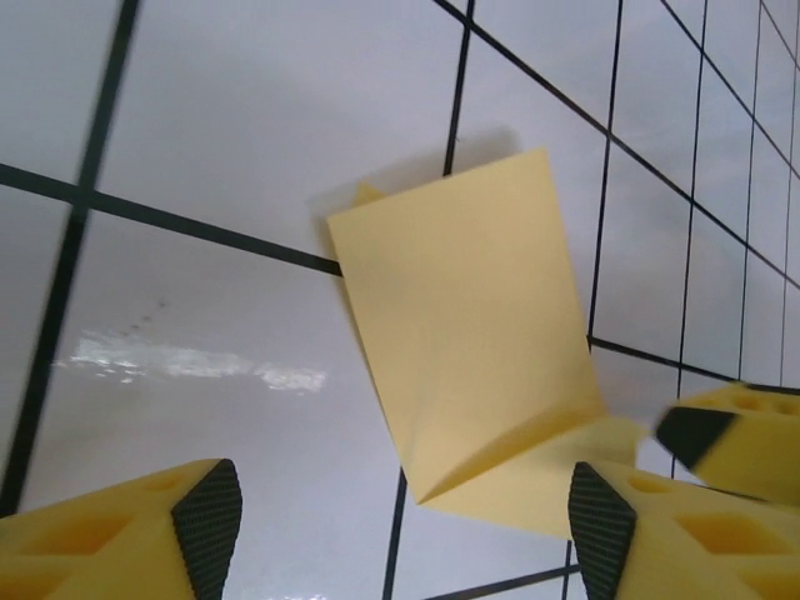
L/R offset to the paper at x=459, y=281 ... 1.9 centimeters right
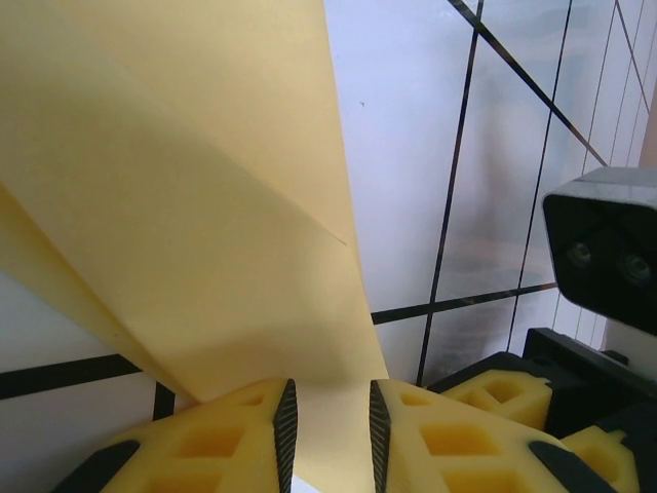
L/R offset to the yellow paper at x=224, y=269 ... 2.1 centimeters left
